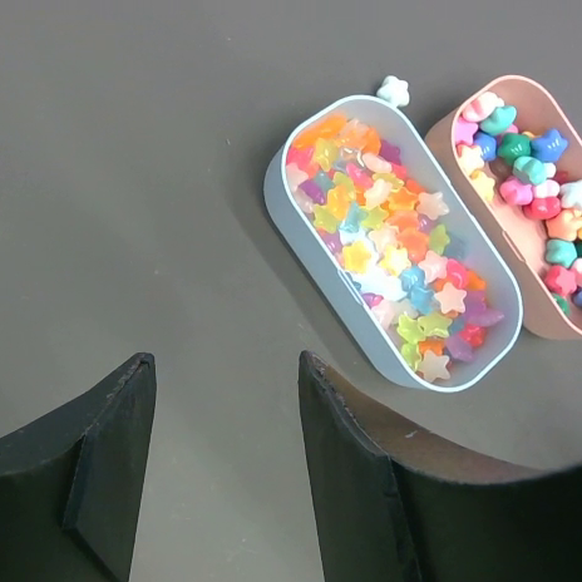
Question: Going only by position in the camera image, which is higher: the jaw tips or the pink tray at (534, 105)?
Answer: The pink tray at (534, 105).

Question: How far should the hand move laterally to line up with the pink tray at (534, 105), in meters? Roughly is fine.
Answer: 0.22 meters to the right.

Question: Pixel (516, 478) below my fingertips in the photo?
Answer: Yes.

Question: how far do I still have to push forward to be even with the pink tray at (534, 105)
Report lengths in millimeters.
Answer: Around 253 millimeters.

